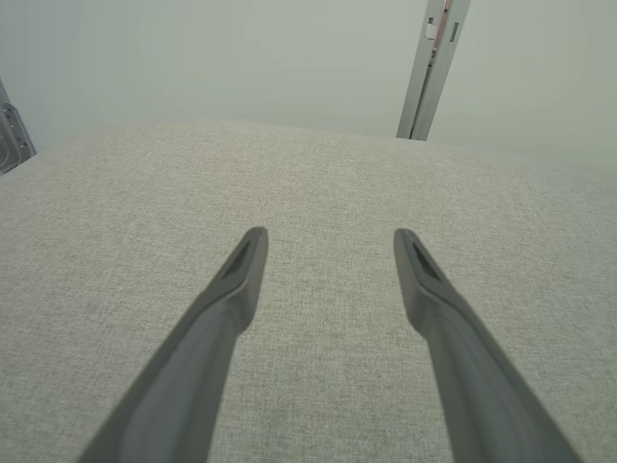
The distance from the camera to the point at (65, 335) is 0.19 m.
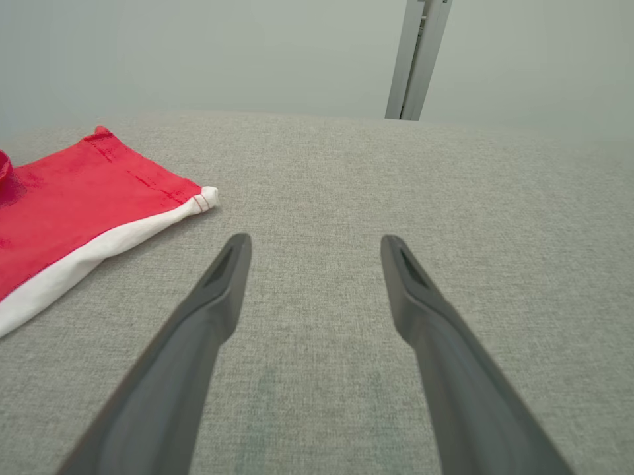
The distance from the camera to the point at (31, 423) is 0.13 m.
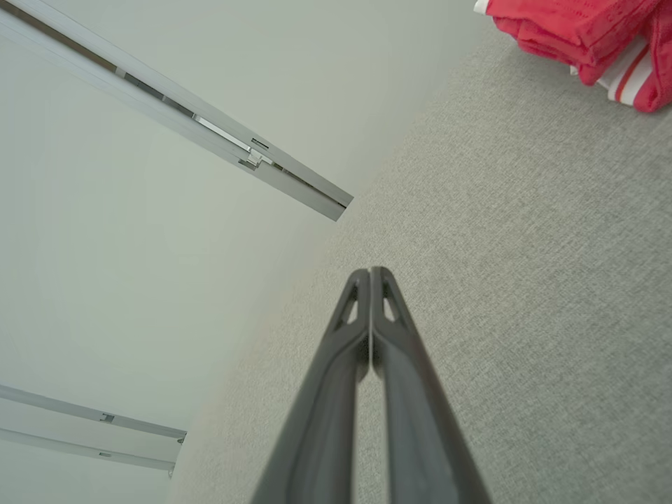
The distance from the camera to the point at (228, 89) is 0.65 m.
